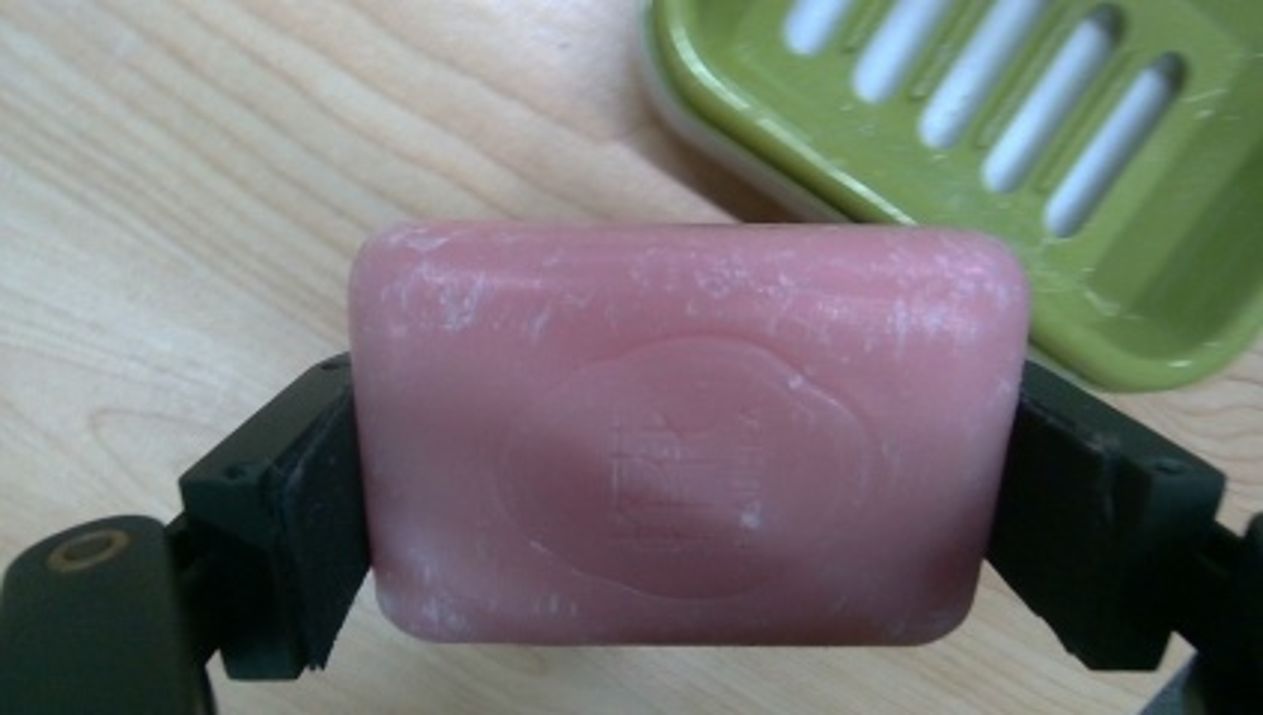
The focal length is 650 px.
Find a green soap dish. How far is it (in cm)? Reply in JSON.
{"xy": [1047, 123], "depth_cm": 13.7}
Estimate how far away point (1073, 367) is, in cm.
12.9
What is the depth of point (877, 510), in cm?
7.1
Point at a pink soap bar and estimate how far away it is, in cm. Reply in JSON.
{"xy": [686, 409], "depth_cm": 6.7}
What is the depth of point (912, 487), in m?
0.070
